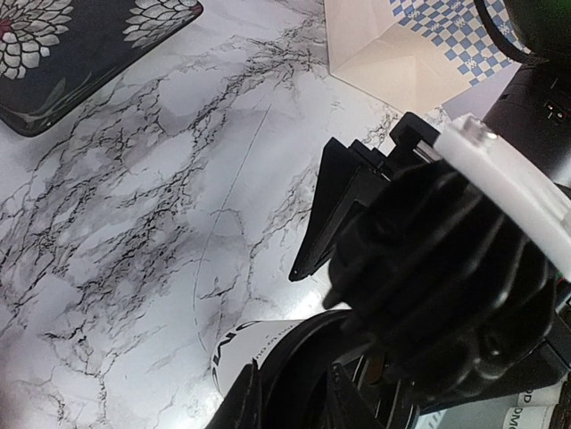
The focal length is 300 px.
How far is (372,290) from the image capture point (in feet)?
0.14

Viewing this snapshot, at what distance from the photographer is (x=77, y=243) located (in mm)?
161

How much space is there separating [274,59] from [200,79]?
88 millimetres

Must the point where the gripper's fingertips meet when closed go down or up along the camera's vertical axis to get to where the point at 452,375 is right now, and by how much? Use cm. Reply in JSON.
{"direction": "up", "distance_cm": 3.2}

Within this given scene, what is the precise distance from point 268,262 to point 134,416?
5.97 inches

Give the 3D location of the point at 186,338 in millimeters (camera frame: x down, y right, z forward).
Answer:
(79, -70, 185)

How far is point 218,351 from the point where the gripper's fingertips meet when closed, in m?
0.12

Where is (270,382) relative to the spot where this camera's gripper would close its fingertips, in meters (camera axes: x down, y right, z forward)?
(0.004, -0.008, 0.003)

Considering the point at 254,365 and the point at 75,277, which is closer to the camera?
the point at 254,365

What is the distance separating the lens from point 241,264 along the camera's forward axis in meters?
0.22

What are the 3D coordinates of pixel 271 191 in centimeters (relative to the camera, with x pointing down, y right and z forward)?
(-2.3, -1.6, 24.3)

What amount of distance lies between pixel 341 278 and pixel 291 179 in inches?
8.48

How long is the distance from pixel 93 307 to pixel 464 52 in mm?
424

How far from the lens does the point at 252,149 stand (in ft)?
0.80

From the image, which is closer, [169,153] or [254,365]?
[254,365]

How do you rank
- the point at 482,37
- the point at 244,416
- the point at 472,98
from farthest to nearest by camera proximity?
the point at 472,98
the point at 482,37
the point at 244,416

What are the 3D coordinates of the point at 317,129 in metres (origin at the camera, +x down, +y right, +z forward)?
(-0.089, 0.025, 0.284)

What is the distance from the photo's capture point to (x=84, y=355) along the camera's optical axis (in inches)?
5.81

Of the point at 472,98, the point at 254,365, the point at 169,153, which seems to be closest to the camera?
the point at 254,365

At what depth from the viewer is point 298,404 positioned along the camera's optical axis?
9.1cm

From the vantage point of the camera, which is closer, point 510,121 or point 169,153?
point 510,121

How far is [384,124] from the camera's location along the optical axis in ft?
1.13

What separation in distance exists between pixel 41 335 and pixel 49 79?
177 millimetres

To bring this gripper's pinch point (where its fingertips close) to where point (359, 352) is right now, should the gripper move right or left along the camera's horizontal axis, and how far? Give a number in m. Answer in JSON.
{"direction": "right", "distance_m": 0.027}

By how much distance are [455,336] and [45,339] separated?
0.698 ft

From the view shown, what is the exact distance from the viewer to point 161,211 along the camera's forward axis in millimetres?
195

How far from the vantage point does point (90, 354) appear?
0.492 feet
